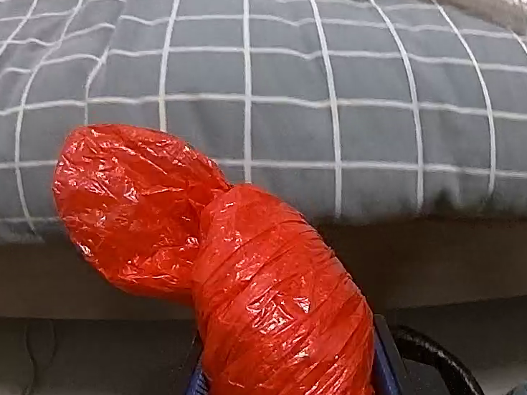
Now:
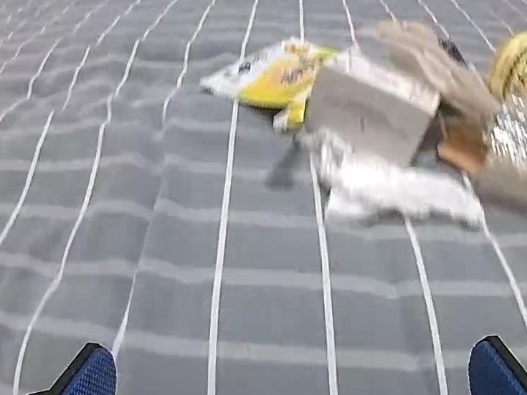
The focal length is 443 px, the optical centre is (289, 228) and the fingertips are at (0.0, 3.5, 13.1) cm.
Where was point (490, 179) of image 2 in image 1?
out of view
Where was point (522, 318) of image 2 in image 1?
[393, 38]
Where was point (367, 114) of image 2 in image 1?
out of view
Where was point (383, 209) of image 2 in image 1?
out of view
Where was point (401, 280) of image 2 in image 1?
[301, 18]
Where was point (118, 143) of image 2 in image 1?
out of view
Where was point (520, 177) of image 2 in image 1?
out of view
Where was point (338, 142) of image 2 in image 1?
out of view
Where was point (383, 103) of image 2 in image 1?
out of view
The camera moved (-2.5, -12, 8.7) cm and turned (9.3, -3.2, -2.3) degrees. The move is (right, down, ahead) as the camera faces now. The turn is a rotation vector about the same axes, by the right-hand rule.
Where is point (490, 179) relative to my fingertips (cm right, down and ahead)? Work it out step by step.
In image 1: out of view, so can't triangulate
Estimated depth ≈ 24.1 cm
Right of the camera ≈ 11.9 cm
Down from the camera ≈ -2.9 cm
From the fingertips = (right, down, depth) - fingertips = (11.9, -2.9, 24.1) - (0.0, 3.5, 13.1) = (11.9, -6.4, 11.0) cm
Between the fingers? no
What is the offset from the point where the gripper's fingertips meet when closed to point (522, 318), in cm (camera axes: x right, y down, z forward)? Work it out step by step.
In image 1: (393, 38)
Lens distortion: too large to triangulate
Estimated depth ≈ 18.8 cm
Right of the camera ≈ 11.2 cm
Down from the camera ≈ 4.3 cm
From the fingertips = (right, down, depth) - fingertips = (11.2, 4.3, 18.8) - (0.0, 3.5, 13.1) = (11.2, 0.8, 5.7) cm
Between the fingers? no
